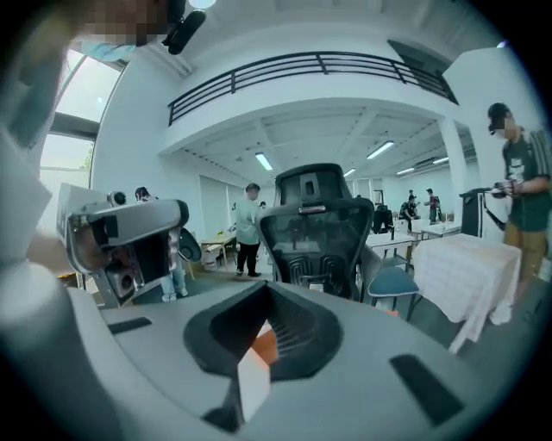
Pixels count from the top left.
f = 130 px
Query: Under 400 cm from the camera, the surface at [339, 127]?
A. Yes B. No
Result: A
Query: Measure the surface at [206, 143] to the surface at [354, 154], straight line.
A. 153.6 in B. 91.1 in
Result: A
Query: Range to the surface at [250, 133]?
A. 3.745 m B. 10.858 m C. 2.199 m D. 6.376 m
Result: C
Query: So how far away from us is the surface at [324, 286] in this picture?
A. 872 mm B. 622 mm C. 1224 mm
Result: B
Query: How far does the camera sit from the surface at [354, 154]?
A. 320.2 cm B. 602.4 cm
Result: A
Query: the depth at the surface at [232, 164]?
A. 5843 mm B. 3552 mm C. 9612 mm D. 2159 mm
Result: B
